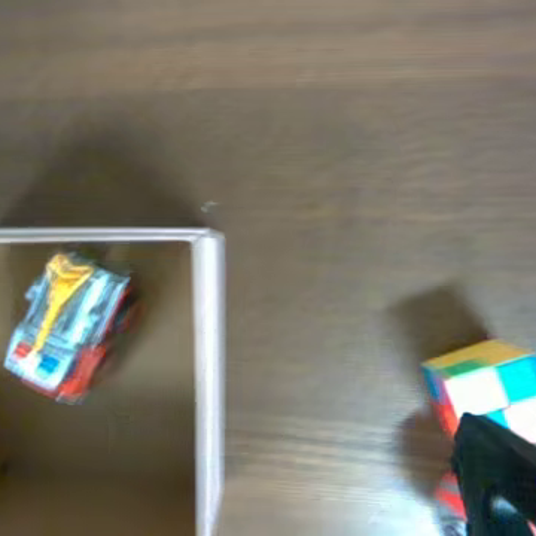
(1) Distance the end effector must still advance to draw even with the multicoloured cube at column 487, row 380 (mm)?
Solution: 155 millimetres.
(2) how far r the fingers from the car at column 84, row 302
(in mm)
Solution: 211 millimetres.
(3) Where is the multicoloured cube at column 487, row 380 left-right relative to the gripper fingers, and how far (mm)?
Solution: 168 millimetres to the right.
